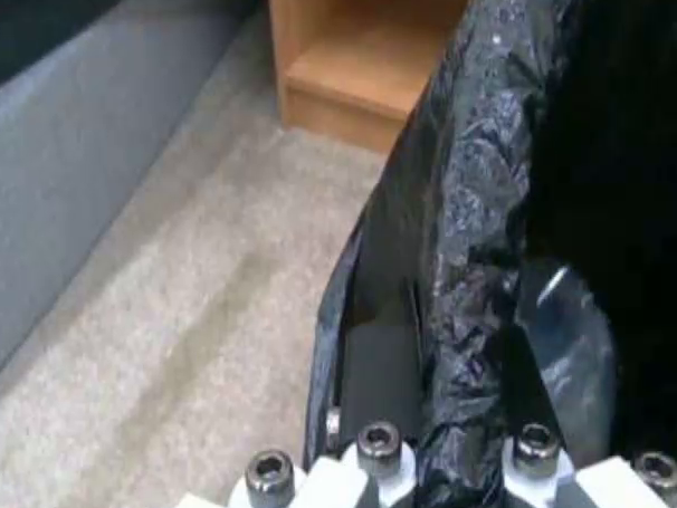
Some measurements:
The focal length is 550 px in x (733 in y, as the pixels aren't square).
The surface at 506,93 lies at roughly 10.8cm from the camera.
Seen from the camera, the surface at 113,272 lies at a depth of 66.2cm.
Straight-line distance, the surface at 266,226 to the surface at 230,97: 25.5cm.
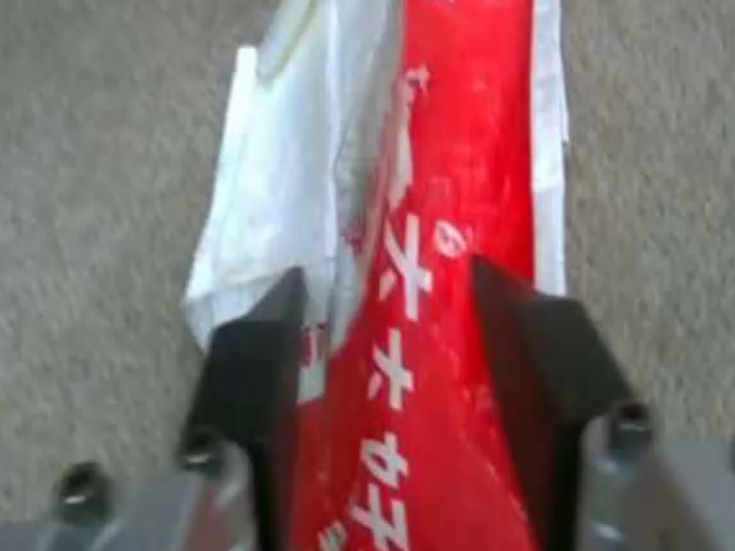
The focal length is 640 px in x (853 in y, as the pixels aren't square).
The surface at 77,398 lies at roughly 16.2cm from the camera.
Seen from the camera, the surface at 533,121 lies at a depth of 17.1cm.
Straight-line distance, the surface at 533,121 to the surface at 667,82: 5.0cm.
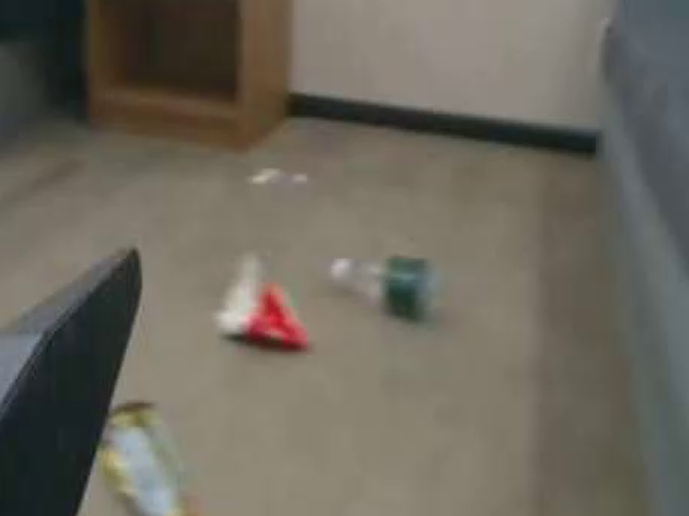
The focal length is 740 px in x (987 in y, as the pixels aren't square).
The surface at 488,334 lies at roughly 107.3cm from the camera.
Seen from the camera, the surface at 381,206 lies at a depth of 147.9cm.
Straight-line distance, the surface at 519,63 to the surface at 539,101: 8.8cm.
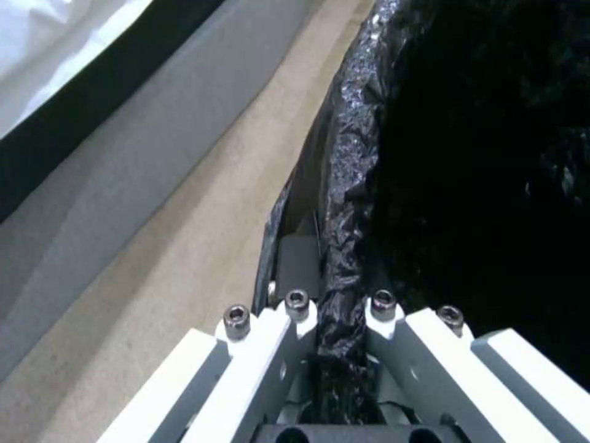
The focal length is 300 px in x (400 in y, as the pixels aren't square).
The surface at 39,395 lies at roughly 45.8cm from the camera.
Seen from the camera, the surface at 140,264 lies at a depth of 55.9cm.
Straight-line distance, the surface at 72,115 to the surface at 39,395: 32.5cm.
